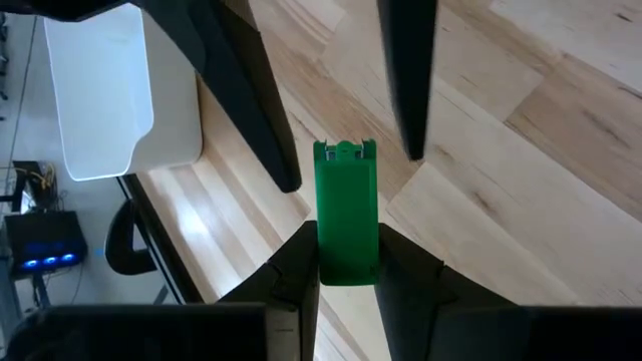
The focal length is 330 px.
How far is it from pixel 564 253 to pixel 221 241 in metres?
0.287

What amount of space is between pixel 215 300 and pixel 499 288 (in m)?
0.276

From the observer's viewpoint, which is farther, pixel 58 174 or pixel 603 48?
pixel 58 174

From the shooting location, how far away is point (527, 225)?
175 millimetres

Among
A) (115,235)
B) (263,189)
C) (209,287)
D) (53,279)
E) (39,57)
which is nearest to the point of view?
(263,189)

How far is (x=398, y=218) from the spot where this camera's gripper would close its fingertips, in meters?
0.118

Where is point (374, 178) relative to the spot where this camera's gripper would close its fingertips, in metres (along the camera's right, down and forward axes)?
(0.003, -0.020, -0.024)

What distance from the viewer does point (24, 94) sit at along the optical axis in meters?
3.657

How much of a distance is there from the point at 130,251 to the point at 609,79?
48.0cm

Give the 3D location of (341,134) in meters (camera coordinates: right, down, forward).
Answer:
(0.014, -0.037, 0.245)

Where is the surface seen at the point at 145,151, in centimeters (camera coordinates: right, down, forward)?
(-16.3, -2.9, 29.7)

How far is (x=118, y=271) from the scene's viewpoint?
406 mm

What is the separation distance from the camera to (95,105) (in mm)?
378

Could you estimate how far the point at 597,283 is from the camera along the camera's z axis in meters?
0.158

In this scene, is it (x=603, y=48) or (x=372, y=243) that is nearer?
(x=372, y=243)

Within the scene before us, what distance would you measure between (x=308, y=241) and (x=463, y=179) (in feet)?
0.462

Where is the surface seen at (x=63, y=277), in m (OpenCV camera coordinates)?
(-2.382, 0.862, 2.948)

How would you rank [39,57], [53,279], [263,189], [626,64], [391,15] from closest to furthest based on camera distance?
[391,15]
[626,64]
[263,189]
[53,279]
[39,57]

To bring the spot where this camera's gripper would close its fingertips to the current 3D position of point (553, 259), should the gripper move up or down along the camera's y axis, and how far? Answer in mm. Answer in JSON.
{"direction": "down", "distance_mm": 21}

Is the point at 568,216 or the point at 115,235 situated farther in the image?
the point at 115,235

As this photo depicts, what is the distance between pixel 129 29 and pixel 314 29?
0.952 ft

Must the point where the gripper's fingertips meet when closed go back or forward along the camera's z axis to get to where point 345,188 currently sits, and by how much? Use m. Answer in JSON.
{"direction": "back", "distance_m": 0.025}

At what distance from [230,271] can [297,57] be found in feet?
0.706

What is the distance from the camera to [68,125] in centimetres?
35.5

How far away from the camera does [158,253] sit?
37.7 centimetres

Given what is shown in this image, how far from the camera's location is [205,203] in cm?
35.1

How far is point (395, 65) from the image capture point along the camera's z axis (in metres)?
0.076
